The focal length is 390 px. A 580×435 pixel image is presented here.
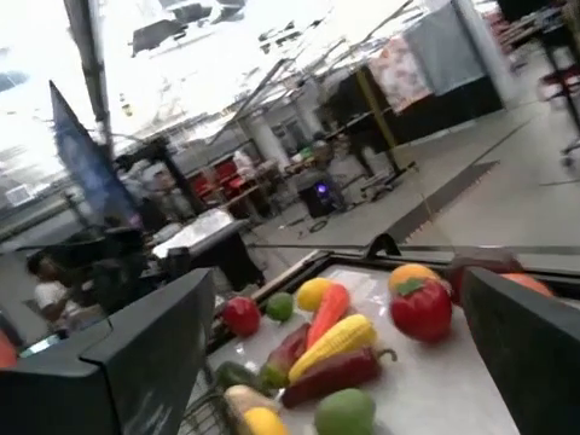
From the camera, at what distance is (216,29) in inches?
184.78

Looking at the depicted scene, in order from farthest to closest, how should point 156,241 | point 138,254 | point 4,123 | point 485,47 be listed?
1. point 485,47
2. point 4,123
3. point 156,241
4. point 138,254

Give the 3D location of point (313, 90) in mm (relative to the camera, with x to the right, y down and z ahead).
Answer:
(326, -1737, 5336)

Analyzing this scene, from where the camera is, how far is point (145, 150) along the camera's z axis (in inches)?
55.25

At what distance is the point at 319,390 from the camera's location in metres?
0.43

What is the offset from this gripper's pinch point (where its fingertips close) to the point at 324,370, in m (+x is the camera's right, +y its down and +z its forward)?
(0.024, 0.149, 0.318)

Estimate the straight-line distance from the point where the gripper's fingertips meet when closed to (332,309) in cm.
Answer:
48.9

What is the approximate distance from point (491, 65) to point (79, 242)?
5.78 meters

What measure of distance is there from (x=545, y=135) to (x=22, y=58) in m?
5.08

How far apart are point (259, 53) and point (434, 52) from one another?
236.2 centimetres

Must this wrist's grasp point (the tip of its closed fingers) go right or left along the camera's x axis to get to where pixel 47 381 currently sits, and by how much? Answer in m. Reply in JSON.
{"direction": "left", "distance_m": 0.044}

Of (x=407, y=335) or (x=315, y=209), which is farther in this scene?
(x=315, y=209)

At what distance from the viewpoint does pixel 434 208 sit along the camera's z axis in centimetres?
337.2

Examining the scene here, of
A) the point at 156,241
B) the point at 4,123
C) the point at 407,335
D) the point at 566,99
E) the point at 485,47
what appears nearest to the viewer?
the point at 407,335

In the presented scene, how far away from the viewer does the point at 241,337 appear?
73.2 centimetres

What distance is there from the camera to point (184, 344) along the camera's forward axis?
0.286ft

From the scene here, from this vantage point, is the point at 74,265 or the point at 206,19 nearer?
the point at 74,265

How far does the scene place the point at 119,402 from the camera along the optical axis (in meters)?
0.06

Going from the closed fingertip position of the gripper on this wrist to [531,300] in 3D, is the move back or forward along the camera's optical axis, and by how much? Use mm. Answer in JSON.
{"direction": "back", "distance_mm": 28}

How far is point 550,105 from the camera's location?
4.28 meters

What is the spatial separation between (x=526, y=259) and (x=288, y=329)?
5.934 ft

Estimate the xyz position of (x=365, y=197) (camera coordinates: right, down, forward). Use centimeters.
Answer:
(96.8, -25.3, 498.0)

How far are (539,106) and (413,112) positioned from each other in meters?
1.65

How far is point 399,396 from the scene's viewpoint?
37.4cm

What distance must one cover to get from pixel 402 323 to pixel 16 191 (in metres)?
5.58

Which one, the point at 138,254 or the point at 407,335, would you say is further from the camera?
the point at 138,254

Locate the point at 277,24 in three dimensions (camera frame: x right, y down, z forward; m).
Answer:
(-0.160, -2.485, 5.049)
